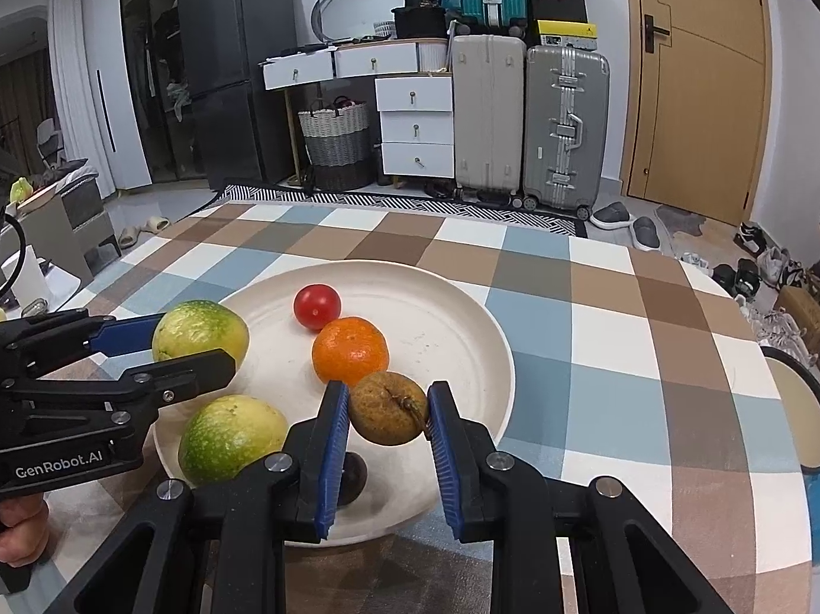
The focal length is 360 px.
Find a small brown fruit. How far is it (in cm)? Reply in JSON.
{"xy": [387, 405], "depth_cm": 10.9}
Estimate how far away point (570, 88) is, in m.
1.088
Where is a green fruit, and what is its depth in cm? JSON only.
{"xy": [233, 432], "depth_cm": 12.5}
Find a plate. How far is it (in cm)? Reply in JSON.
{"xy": [436, 330], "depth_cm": 22.8}
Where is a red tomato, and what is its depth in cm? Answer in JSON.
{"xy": [315, 304], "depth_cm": 22.5}
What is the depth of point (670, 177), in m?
1.465
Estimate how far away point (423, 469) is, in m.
0.156
